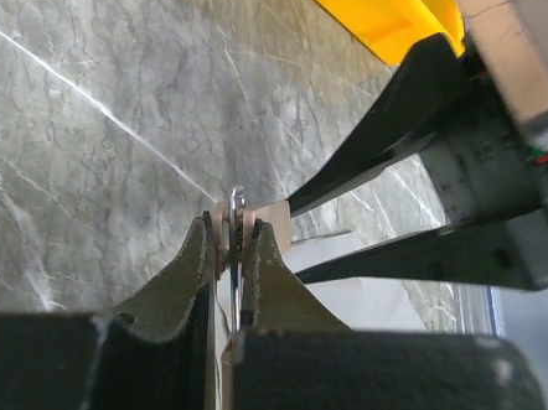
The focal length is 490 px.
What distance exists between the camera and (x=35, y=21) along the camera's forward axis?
7.51 inches

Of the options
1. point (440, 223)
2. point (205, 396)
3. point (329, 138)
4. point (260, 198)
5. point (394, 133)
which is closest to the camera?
point (205, 396)

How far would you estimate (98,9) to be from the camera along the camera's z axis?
0.703 ft

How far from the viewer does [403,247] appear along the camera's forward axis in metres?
0.180

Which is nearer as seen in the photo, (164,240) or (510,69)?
(510,69)

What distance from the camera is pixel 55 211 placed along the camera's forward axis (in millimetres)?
185

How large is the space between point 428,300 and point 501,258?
256mm

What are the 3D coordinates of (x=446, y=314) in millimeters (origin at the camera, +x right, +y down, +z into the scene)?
(142, 89, 408)

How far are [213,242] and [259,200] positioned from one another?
0.147 m

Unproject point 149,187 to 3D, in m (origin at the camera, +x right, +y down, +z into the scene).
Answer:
(-0.056, -0.008, 0.218)

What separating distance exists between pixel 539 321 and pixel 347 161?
1.626ft

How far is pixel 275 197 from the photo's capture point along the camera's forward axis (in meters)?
0.280

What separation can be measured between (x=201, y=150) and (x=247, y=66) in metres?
0.070

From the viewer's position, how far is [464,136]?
0.168 m

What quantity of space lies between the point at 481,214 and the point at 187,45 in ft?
0.542

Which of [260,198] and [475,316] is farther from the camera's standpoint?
[475,316]

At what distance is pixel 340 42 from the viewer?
1.202 feet

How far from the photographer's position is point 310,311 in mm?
82

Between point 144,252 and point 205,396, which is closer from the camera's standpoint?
point 205,396

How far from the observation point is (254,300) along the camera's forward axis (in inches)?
3.42

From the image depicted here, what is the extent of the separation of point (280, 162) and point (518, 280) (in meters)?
0.168

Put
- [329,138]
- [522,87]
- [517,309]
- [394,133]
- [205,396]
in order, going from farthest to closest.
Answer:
[517,309], [329,138], [394,133], [522,87], [205,396]

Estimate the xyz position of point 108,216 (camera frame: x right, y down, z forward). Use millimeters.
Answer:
(-69, 5, 201)
